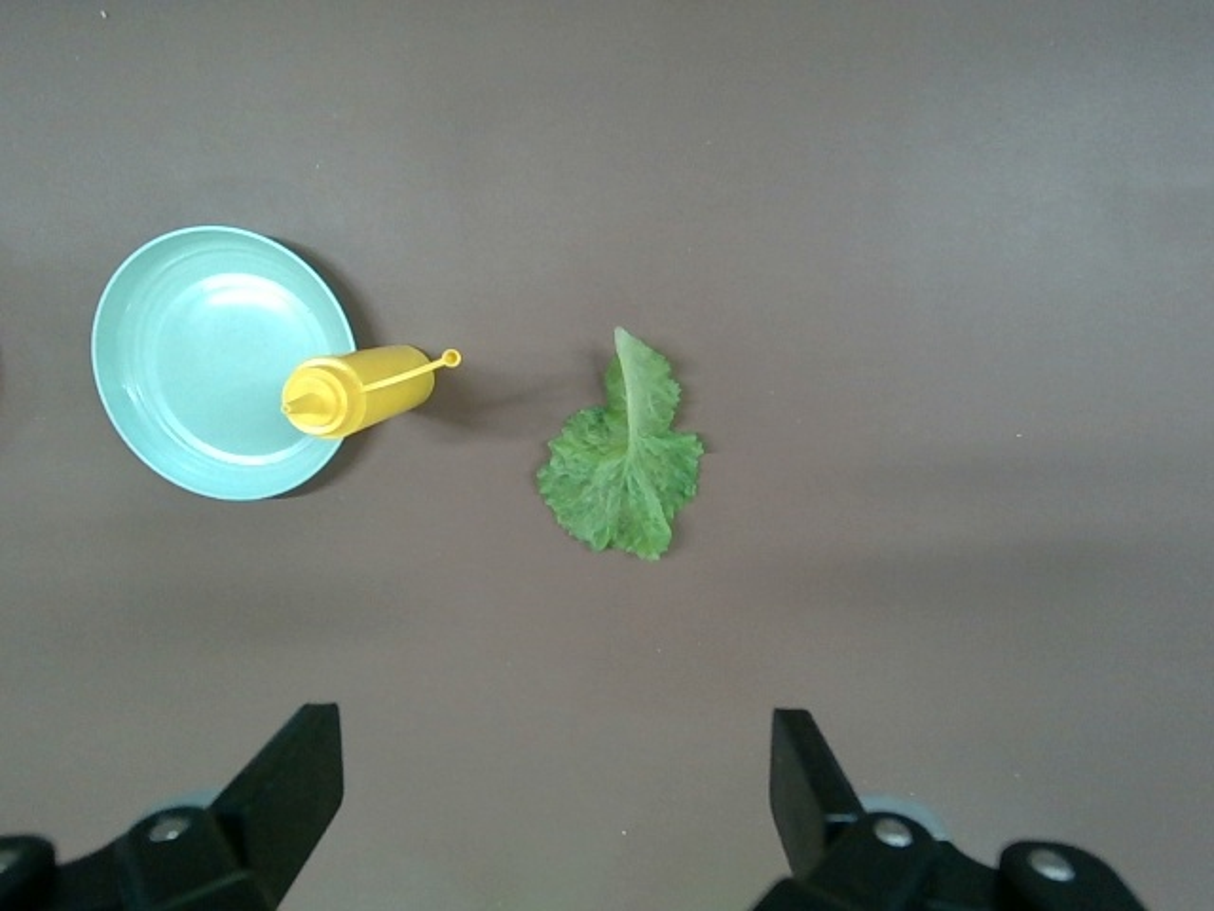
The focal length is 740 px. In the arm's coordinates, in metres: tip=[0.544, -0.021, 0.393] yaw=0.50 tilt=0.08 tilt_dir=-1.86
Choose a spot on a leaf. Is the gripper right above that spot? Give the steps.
Leaf: pixel (617, 479)
Spot straight below the gripper: (622, 449)
Error right in the picture ≈ -0.003 m
Error up in the picture ≈ -0.022 m
Picture right, in the arm's axes = (cos(yaw), sin(yaw)) = (cos(0.50), sin(0.50)) = (0.878, 0.479)
Picture up, in the arm's axes = (-sin(yaw), cos(yaw)) = (-0.479, 0.878)
Move = error right * picture right + error up * picture up = -0.003 * (0.878, 0.479) + (-0.022) * (-0.479, 0.878) = (0.008, -0.021) m
Goal = tip + move = (0.544, -0.021) + (0.008, -0.021) = (0.552, -0.042) m
Length of the move = sqrt(0.008^2 + (-0.021)^2) = 0.022 m
Lined up (within 0.02 m)? 0.022 >= 0.02, so no
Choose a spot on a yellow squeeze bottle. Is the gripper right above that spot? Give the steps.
Yellow squeeze bottle: pixel (344, 393)
Spot straight below the gripper: (622, 449)
Error right in the picture ≈ -0.148 m
Error up in the picture ≈ 0.055 m
Picture right, in the arm's axes = (cos(yaw), sin(yaw)) = (cos(0.50), sin(0.50)) = (0.878, 0.479)
Picture up, in the arm's axes = (-sin(yaw), cos(yaw)) = (-0.479, 0.878)
Move = error right * picture right + error up * picture up = -0.148 * (0.878, 0.479) + 0.055 * (-0.479, 0.878) = (-0.156, -0.023) m
Goal = tip + move = (0.544, -0.021) + (-0.156, -0.023) = (0.388, -0.044) m
Length of the move = sqrt((-0.156)^2 + (-0.023)^2) = 0.158 m
Lined up (within 0.02 m)? 0.158 >= 0.02, so no
